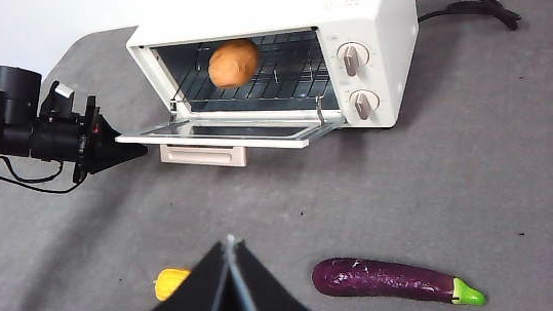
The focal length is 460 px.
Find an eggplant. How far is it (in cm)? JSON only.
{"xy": [334, 276], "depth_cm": 50.2}
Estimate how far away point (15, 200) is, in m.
0.86
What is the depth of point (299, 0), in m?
0.56
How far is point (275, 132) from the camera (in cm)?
67.9
